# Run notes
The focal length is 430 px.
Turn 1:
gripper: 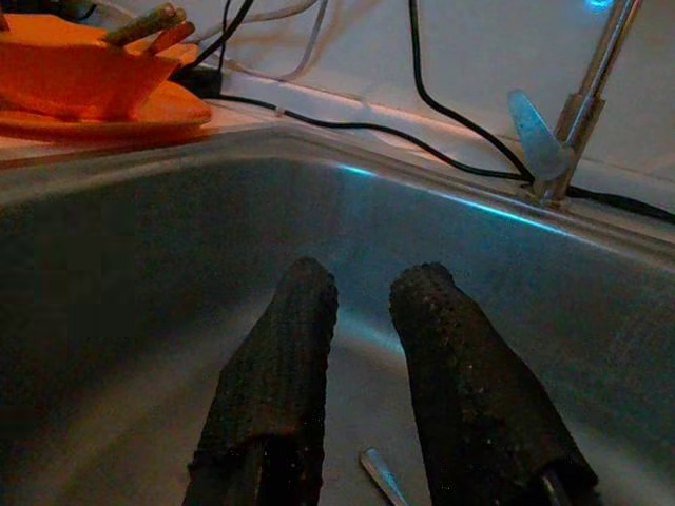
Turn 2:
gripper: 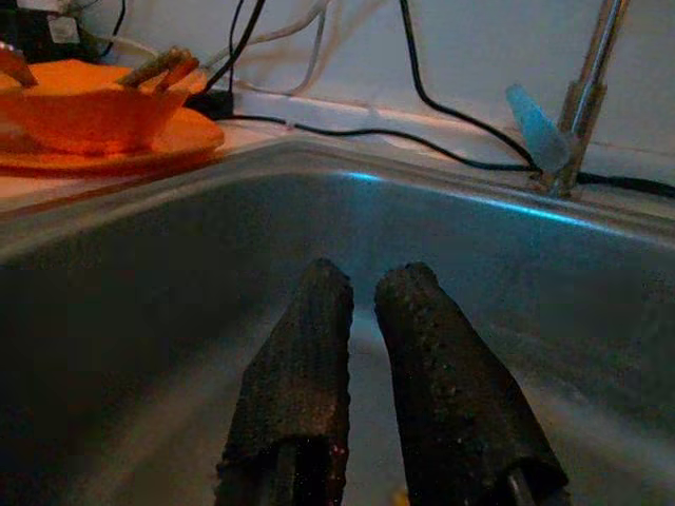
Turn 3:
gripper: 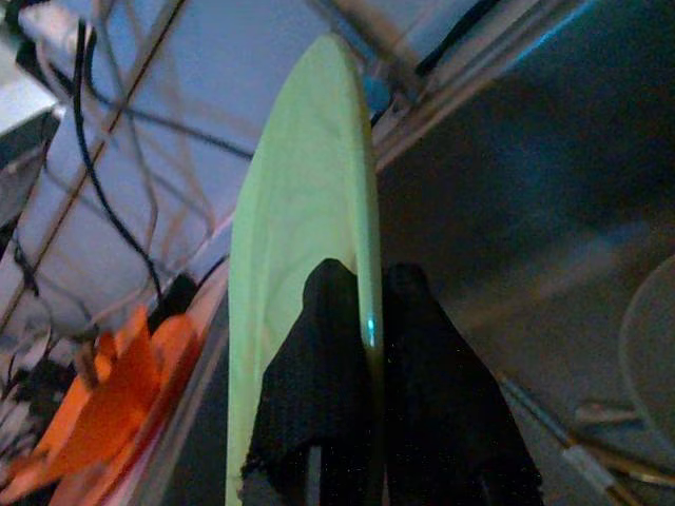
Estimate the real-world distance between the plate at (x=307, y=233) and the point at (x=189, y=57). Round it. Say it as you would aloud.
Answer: thirty-one centimetres
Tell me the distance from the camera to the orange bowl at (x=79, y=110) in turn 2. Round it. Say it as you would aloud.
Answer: thirty-one centimetres
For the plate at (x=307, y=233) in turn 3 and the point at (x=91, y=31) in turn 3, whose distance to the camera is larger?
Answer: the point at (x=91, y=31) in turn 3
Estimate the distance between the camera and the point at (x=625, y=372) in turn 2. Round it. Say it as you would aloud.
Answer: thirty-three centimetres
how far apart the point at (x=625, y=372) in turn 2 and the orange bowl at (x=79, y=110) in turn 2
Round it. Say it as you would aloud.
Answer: forty-six centimetres
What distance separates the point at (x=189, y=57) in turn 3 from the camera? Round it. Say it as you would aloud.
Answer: thirty-nine centimetres
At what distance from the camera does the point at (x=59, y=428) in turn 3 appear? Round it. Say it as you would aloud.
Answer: forty-five centimetres
